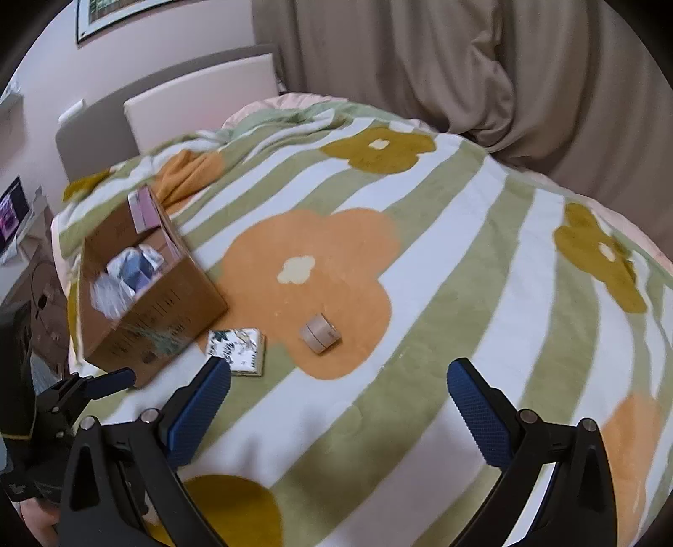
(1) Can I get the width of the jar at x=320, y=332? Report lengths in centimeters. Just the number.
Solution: 3.4
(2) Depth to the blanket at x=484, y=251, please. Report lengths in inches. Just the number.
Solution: 12.4
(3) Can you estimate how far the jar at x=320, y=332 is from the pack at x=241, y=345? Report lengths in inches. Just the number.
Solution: 3.3
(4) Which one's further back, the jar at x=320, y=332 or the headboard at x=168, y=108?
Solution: headboard
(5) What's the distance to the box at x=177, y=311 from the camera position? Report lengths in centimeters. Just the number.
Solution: 24.1
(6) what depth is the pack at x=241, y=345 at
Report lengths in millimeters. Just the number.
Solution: 250
